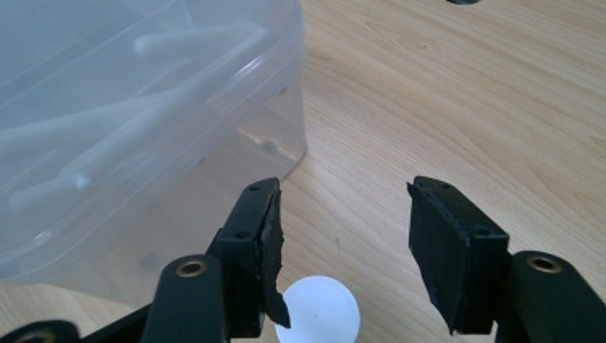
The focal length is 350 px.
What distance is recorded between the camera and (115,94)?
0.141 m

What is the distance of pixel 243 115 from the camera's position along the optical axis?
175 millimetres

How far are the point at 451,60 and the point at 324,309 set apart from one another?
0.830 feet

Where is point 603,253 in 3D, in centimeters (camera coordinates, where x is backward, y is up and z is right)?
(-21.4, -5.2, 19.3)

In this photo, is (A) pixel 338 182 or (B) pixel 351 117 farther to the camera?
(B) pixel 351 117

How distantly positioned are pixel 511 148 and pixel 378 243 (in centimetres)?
12.9

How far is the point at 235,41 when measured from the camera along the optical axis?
0.532 feet

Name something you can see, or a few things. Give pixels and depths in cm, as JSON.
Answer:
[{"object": "box", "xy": [97, 131], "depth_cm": 13.6}, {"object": "table", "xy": [500, 107], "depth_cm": 28.0}, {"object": "small white-capped jar", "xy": [320, 317], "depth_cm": 16.1}]

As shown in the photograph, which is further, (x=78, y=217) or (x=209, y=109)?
(x=209, y=109)

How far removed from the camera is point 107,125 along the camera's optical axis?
137 millimetres

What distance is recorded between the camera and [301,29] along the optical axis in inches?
7.26

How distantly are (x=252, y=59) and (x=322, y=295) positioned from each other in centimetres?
11.7

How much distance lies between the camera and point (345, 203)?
0.249m

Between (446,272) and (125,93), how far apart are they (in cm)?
13.2

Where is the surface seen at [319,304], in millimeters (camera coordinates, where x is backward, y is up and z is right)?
(-164, -63, 8)

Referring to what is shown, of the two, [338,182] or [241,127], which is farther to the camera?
[338,182]

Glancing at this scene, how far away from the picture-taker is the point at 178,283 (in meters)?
0.064

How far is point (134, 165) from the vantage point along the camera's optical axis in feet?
0.476
